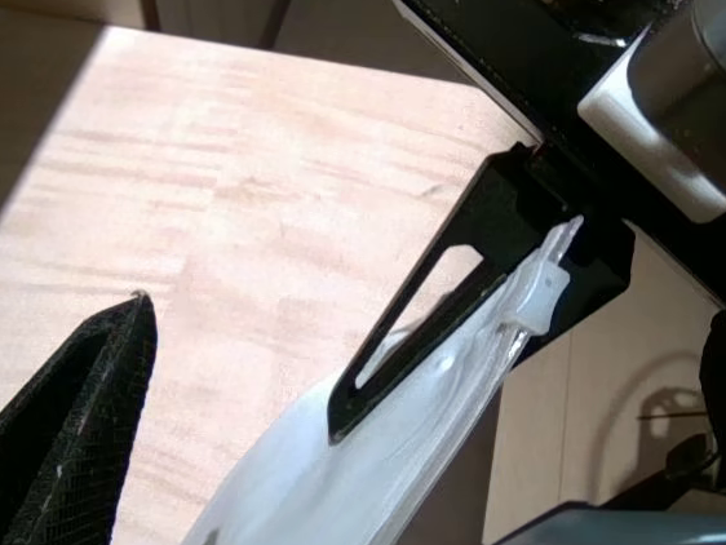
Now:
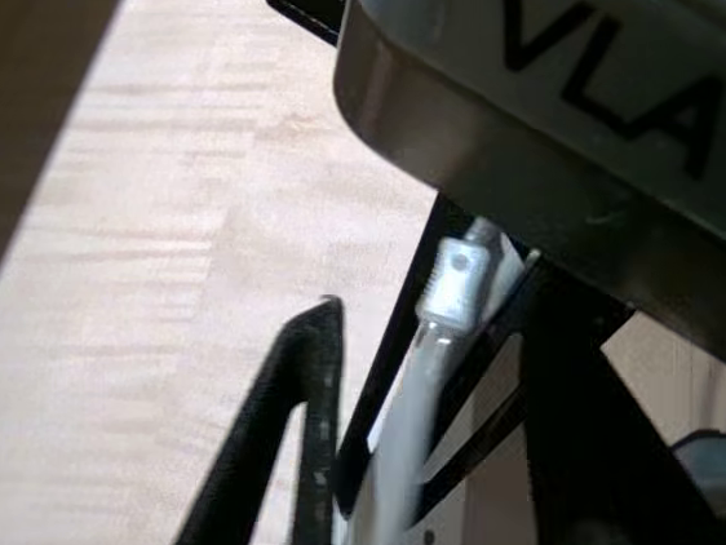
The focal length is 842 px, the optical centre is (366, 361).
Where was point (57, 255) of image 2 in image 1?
[18, 283]
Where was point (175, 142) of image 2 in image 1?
[138, 190]
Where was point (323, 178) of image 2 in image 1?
[276, 239]
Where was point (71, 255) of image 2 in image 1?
[32, 284]
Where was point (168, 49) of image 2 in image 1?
[135, 104]
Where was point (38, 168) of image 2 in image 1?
[1, 199]
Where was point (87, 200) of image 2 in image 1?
[49, 235]
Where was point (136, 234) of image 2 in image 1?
[97, 271]
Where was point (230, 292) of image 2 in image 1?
[186, 333]
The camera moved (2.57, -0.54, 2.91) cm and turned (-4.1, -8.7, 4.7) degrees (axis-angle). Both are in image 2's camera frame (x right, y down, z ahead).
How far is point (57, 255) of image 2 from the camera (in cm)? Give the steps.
In image 1: (18, 283)
Lens distortion: small
Without the rotation = (18, 283) rotated by (4.1, 8.7, -4.7) degrees = (150, 250)
Parallax in x = 150 − 57 = 93 px
Pixels from centre = 150 − 366 = -216 px
Depth = (focal length × move right − pixels from centre × move ahead) ÷ parallax = (842 × 2.57 − (-216) × 2.91) ÷ 93 = (2163.94 − (-628.56)) ÷ 93 = 2792.5 ÷ 93 = 30.0 cm
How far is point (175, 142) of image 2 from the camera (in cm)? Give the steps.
In image 1: (138, 190)
Lens distortion: small
Without the rotation = (138, 190) rotated by (4.1, 8.7, -4.7) degrees = (253, 146)
Parallax in x = 253 − 175 = 78 px
Pixels from centre = 253 − 366 = -113 px
Depth = (focal length × move right − pixels from centre × move ahead) ÷ parallax = (842 × 2.57 − (-113) × 2.91) ÷ 78 = (2163.94 − (-328.83)) ÷ 78 = 2492.77 ÷ 78 = 32.0 cm
